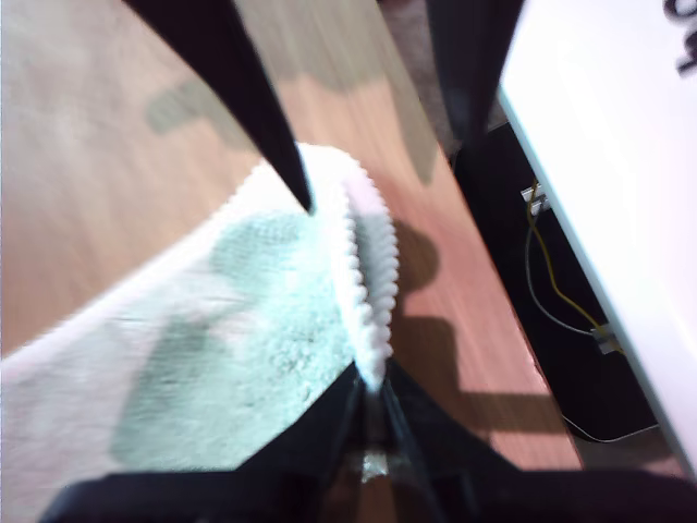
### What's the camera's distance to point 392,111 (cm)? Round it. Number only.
21

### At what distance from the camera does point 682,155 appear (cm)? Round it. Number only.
18

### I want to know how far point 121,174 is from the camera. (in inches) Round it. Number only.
9

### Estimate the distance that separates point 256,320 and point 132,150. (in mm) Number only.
108

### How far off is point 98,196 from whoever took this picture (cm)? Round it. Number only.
24

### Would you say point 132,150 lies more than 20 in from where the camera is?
no

